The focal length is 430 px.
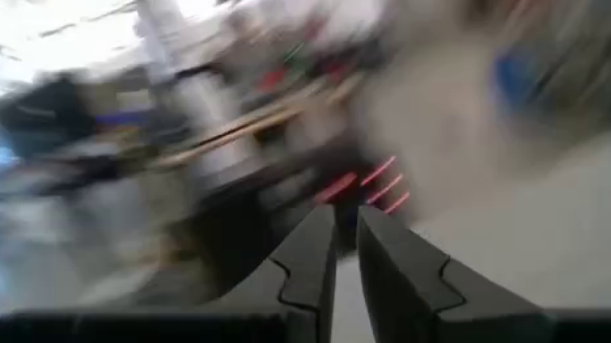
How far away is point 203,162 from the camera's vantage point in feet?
8.84

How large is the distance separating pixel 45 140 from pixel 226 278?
4.254 ft

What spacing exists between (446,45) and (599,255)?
2.37 metres

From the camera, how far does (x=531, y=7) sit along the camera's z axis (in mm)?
2876

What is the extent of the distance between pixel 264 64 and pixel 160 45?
822 mm

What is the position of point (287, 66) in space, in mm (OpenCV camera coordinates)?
(-149, -857, 3415)

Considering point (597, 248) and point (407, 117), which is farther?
point (407, 117)

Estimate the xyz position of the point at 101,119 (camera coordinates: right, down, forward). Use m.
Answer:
(-1.235, -0.314, 2.550)

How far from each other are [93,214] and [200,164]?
2.980 ft

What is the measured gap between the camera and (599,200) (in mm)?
2049

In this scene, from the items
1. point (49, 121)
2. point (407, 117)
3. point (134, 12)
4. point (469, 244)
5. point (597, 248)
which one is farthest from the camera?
point (407, 117)

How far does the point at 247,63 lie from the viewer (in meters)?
3.37

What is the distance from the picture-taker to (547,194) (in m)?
2.27

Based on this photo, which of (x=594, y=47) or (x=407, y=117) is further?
(x=407, y=117)

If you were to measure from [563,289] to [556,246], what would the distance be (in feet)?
0.95

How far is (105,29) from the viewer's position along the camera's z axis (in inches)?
126.03

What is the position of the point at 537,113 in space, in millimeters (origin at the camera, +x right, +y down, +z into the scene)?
(1710, -431, 3085)

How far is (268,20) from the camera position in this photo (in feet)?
10.95

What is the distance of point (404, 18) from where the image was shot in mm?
3542

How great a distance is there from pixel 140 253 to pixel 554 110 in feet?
10.18

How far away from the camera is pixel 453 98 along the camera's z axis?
11.729ft

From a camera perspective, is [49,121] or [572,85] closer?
[49,121]

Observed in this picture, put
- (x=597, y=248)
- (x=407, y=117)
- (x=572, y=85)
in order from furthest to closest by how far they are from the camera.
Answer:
1. (x=407, y=117)
2. (x=572, y=85)
3. (x=597, y=248)
